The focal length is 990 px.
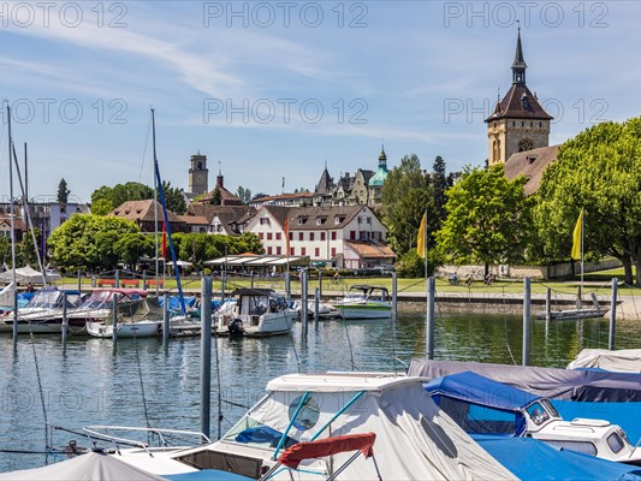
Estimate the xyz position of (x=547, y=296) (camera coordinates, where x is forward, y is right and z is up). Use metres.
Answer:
(67.37, 15.39, -3.79)

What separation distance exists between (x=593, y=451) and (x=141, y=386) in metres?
20.1

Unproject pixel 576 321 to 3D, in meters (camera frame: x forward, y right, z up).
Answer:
(67.99, 17.51, -5.55)

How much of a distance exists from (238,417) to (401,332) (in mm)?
33312

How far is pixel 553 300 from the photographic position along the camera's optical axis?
76.9 m

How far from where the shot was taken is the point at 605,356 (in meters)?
32.4

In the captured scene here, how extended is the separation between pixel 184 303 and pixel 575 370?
43720mm

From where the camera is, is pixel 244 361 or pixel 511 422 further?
pixel 244 361

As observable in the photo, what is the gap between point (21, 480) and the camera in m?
12.5

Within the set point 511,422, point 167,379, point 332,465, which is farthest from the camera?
point 167,379

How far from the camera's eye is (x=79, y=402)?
35.2 m

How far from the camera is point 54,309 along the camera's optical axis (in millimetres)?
62166

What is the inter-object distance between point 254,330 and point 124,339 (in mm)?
7366

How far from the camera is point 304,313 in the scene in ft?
194

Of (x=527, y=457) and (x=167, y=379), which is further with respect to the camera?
(x=167, y=379)

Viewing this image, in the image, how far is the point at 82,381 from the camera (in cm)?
4063

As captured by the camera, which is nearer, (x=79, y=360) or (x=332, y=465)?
(x=332, y=465)

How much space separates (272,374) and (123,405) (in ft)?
31.9

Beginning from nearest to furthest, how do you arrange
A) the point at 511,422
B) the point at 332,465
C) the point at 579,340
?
the point at 332,465, the point at 511,422, the point at 579,340

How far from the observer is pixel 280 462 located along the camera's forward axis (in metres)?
15.2

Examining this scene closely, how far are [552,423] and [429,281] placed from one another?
397 inches

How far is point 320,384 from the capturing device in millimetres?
16750

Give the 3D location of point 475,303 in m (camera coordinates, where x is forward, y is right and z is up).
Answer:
(79.12, 12.34, -5.02)
